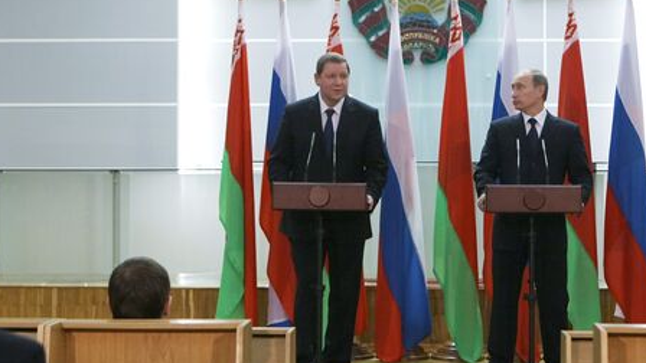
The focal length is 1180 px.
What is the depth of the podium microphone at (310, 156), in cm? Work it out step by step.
Edge pixels: (314, 131), (305, 180)
True span across the line of sight ≈ 23.0 cm
Span in the image = √((314 - 305)² + (180 - 131)²) = 50 px
Distance from the camera = focal length × true span / span in the image = 1180 × 23.0 / 50 = 542.8 cm
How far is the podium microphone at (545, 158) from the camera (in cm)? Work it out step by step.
Edge pixels: (543, 138), (547, 183)
True span across the line of sight ≈ 21.0 cm
Span in the image = √((547 - 543)² + (183 - 138)²) = 45 px
Distance from the camera = focal length × true span / span in the image = 1180 × 21.0 / 45 = 550.7 cm
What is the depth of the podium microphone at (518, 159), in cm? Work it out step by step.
Edge pixels: (518, 138), (518, 179)
True span across the line of sight ≈ 19.4 cm
Span in the image = 179 - 138 = 41 px
Distance from the camera = focal length × true span / span in the image = 1180 × 19.4 / 41 = 558.3 cm
